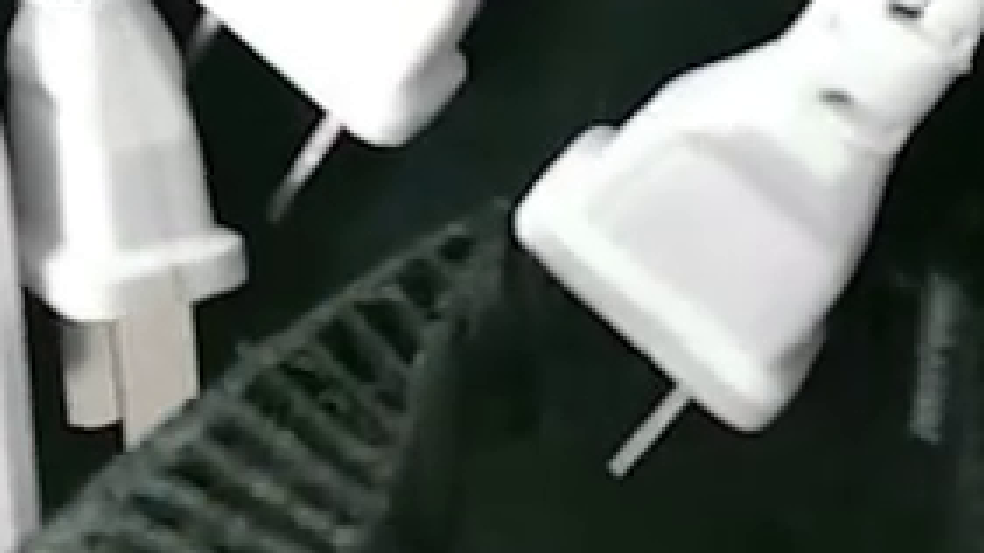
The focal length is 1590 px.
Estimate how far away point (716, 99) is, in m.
0.11
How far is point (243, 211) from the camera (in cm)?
13.7
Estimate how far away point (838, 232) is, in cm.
11.1
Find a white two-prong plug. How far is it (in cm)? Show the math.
Location: (127, 253)
Edge pixels: (17, 141), (185, 91)
Apparent size = sqrt((185 - 17)^2 + (141 - 91)^2) = 175 px
True size ≈ 1.3 cm
Distance from the camera = focal length * true size / apparent size = 1590 * 1.3 / 175 = 11.8 cm
